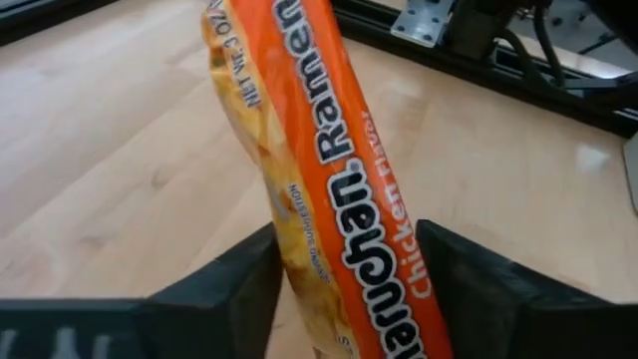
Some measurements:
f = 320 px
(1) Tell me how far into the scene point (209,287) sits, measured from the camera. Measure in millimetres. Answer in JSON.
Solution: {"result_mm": 63}
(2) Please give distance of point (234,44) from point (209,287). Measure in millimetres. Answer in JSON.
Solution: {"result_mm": 56}
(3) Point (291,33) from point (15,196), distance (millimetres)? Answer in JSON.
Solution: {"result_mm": 206}
